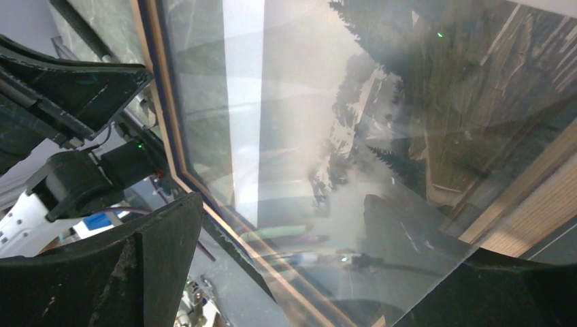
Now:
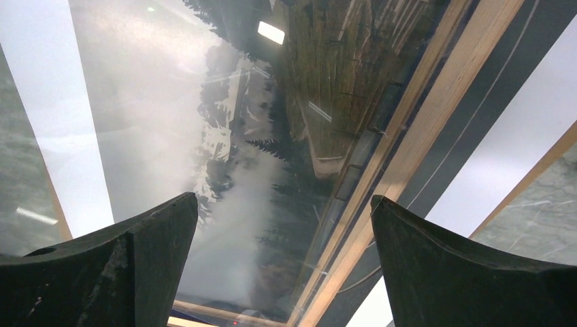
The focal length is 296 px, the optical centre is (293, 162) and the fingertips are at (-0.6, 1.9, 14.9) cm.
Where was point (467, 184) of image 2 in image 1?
out of view
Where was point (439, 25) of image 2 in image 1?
out of view
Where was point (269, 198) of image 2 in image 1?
[377, 205]
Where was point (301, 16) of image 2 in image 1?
[442, 35]
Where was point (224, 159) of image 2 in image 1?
[345, 156]
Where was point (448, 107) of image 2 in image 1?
out of view
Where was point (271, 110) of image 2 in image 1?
[394, 122]
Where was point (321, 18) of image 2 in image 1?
[464, 39]
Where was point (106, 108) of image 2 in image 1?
[270, 91]
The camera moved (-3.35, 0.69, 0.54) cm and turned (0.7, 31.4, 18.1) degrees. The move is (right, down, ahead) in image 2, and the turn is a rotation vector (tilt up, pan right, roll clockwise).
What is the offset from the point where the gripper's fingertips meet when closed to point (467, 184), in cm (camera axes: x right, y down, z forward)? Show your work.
Match in image 1: out of view, so can't triangulate
Depth ~ 18.9 cm
Right of the camera = (x - centre x) * depth / focal length = (467 - 293) * 18.9 / 296 = 11.1 cm
Down from the camera = (y - centre y) * depth / focal length = (184 - 162) * 18.9 / 296 = 1.4 cm
From the fingertips = (right, down, depth) - fingertips = (11.1, 1.4, 18.9) - (-0.6, 1.9, 14.9) = (11.7, -0.5, 4.0) cm
Between the fingers? no
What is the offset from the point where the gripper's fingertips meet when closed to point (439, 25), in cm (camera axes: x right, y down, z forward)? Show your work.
Match in image 1: out of view, so can't triangulate
Depth ~ 13.5 cm
Right of the camera = (x - centre x) * depth / focal length = (439 - 293) * 13.5 / 296 = 6.7 cm
Down from the camera = (y - centre y) * depth / focal length = (25 - 162) * 13.5 / 296 = -6.2 cm
From the fingertips = (right, down, depth) - fingertips = (6.7, -6.2, 13.5) - (-0.6, 1.9, 14.9) = (7.3, -8.1, -1.4) cm
Between the fingers? no
